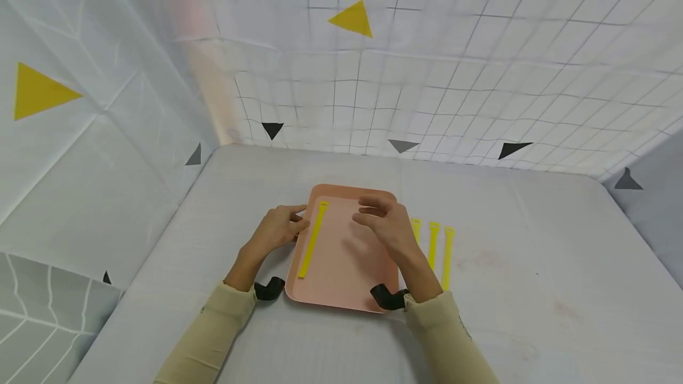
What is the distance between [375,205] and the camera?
43.7cm

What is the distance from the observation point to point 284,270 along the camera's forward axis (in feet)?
1.518

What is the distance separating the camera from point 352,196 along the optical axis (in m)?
0.577

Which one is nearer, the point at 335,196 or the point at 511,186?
the point at 335,196

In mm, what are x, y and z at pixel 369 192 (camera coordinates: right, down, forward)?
(80, -3, 578)

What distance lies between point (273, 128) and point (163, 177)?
26.5 centimetres

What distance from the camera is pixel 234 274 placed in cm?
37.0

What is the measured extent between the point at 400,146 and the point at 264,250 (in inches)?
17.20

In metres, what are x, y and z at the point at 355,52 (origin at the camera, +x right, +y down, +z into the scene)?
(0.037, -0.275, 0.445)

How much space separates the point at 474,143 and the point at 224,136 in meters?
0.626

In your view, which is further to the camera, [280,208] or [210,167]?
[210,167]

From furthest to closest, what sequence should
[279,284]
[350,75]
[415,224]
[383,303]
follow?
[415,224] → [350,75] → [279,284] → [383,303]

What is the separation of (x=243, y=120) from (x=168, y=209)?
28.2 centimetres

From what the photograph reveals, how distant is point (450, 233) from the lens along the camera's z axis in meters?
0.533

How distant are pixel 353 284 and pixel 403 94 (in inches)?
16.51

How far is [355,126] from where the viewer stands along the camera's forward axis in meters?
0.595

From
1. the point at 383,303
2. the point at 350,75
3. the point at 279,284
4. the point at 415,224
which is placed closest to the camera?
the point at 383,303

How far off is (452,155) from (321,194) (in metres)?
0.364

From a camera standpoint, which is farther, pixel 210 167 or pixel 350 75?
pixel 210 167

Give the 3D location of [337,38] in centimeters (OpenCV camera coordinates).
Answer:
(0.5, -28.4, 41.9)

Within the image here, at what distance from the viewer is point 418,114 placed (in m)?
0.551

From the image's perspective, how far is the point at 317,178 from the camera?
24.02 inches

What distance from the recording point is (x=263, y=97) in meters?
0.542
